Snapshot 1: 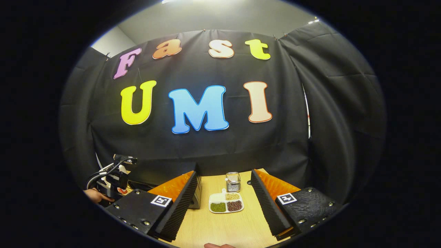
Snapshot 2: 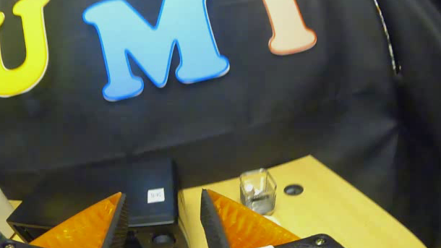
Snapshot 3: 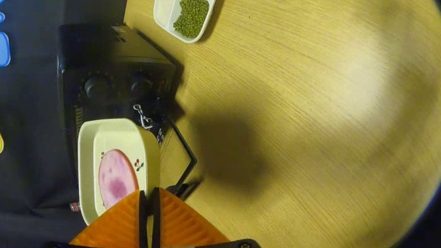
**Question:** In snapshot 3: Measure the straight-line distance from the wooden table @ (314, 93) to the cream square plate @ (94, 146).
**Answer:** approx. 0.239 meters

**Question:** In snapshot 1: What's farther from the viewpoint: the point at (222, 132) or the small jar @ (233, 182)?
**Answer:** the point at (222, 132)

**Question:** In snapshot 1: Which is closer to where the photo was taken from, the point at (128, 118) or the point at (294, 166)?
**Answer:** the point at (128, 118)

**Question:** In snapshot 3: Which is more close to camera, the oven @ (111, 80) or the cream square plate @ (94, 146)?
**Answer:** the cream square plate

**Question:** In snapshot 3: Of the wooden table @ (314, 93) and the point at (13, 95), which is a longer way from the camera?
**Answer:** the point at (13, 95)

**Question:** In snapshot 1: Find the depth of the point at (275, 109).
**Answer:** approx. 0.623 meters

